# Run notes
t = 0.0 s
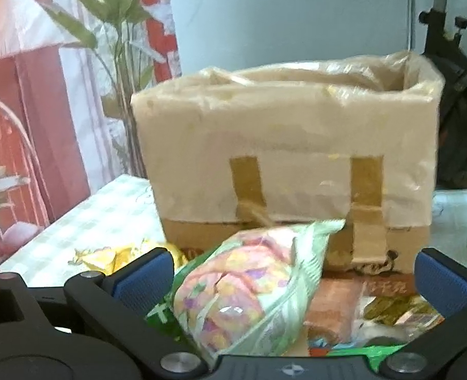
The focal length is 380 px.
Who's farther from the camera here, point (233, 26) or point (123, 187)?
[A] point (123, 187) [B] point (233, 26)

B

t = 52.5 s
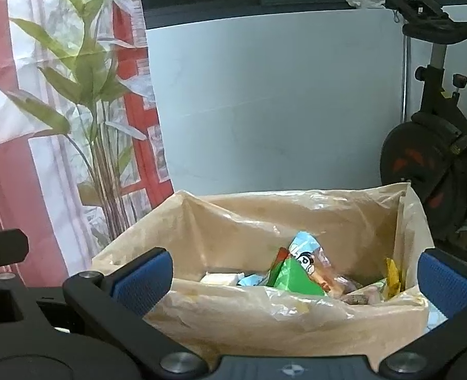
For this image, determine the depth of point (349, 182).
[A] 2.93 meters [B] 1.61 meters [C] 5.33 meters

B

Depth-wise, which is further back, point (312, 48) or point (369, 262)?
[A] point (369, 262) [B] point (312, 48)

B

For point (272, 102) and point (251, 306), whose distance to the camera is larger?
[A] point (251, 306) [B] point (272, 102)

B

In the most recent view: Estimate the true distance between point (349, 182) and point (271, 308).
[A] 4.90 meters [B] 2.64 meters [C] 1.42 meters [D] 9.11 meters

C

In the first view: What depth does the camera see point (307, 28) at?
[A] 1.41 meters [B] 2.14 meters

A

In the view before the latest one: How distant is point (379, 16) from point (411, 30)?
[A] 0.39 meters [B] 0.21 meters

B

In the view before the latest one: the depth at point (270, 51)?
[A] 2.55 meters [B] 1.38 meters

B

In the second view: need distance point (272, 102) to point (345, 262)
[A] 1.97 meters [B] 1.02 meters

B

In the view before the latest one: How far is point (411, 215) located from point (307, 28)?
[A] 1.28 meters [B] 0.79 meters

A

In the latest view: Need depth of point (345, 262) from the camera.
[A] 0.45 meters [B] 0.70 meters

A

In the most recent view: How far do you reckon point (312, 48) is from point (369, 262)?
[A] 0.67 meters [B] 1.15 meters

B

